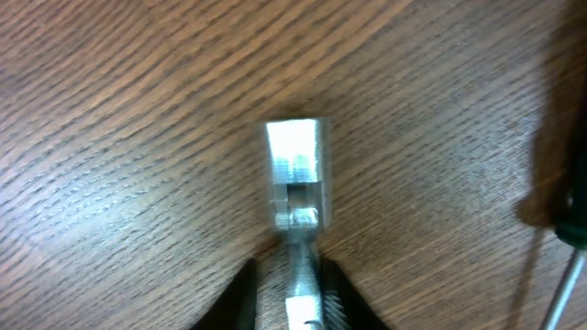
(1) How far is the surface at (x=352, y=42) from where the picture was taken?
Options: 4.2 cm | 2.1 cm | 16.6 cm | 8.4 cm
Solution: 8.4 cm
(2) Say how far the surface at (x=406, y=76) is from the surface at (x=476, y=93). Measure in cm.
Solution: 2.1 cm
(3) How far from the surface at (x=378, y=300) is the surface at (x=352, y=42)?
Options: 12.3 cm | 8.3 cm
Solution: 8.3 cm
